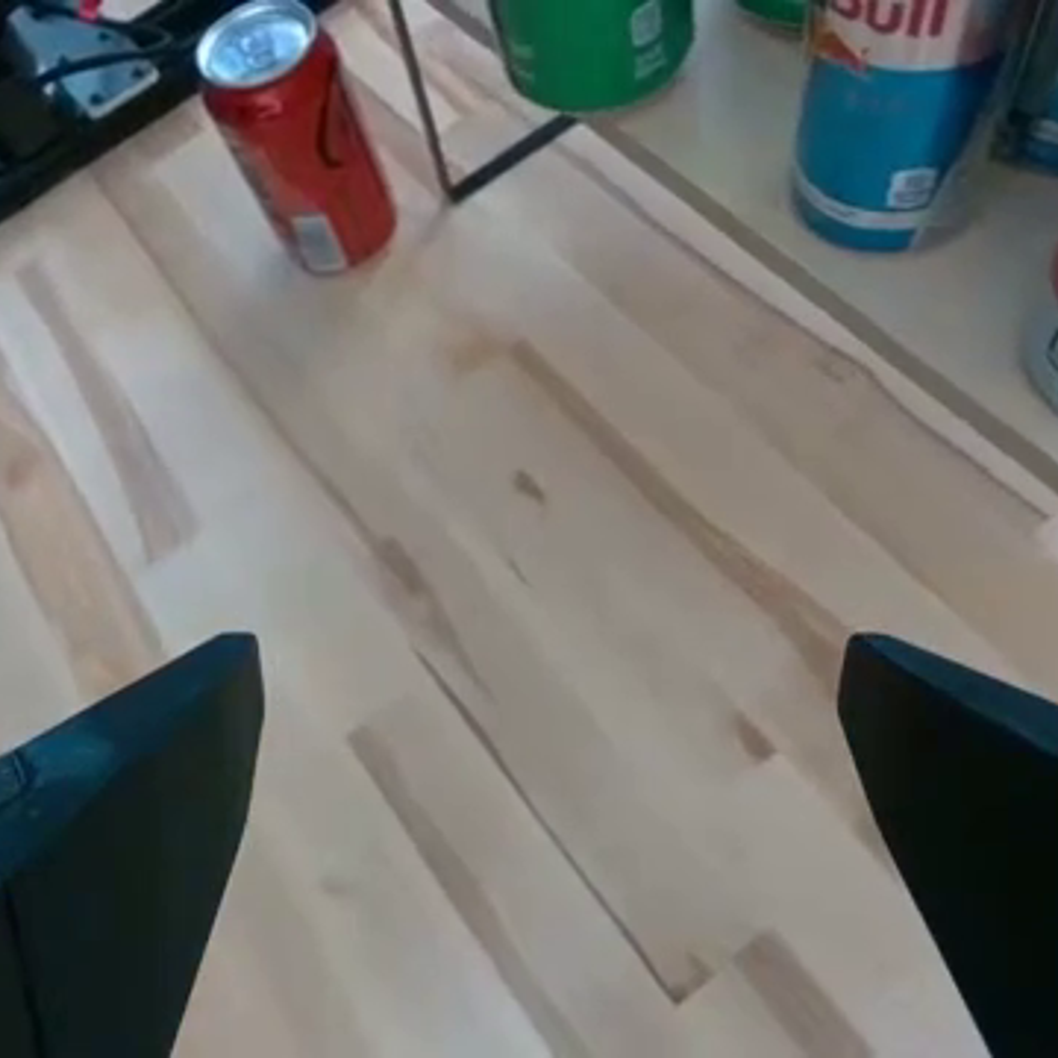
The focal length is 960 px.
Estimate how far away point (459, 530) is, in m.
0.427
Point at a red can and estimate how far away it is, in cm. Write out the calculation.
Pixel: (277, 101)
Edge pixels: (242, 165), (350, 105)
Apparent size = sqrt((350 - 242)^2 + (165 - 105)^2) = 124 px
Real size ≈ 5.6 cm
Distance from the camera = focal length * real size / apparent size = 960 * 5.6 / 124 = 43.4 cm
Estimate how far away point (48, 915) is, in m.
0.063
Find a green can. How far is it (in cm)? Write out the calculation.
Pixel: (592, 48)
Edge pixels: (504, 55), (686, 55)
Apparent size = 686 - 504 = 182 px
Real size ≈ 5.9 cm
Distance from the camera = focal length * real size / apparent size = 960 * 5.9 / 182 = 31.1 cm
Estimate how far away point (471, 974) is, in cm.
34.6
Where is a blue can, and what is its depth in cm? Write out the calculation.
Pixel: (906, 77)
Edge pixels: (802, 113), (990, 129)
Apparent size = sqrt((990 - 802)^2 + (129 - 113)^2) = 189 px
Real size ≈ 4.6 cm
Distance from the camera = focal length * real size / apparent size = 960 * 4.6 / 189 = 23.4 cm
